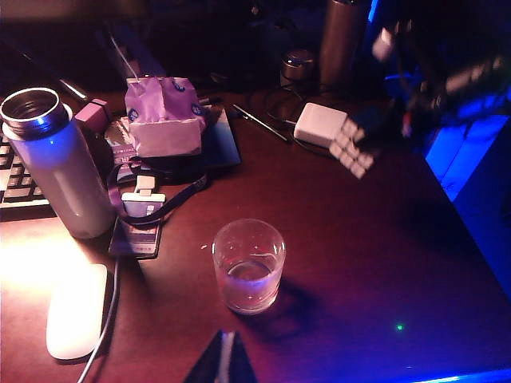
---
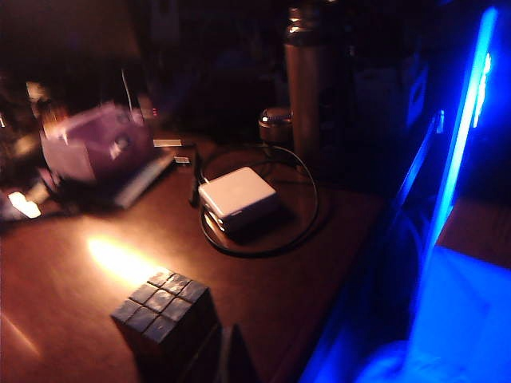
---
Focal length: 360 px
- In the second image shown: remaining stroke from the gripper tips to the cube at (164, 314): 5 inches
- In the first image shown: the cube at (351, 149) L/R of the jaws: right
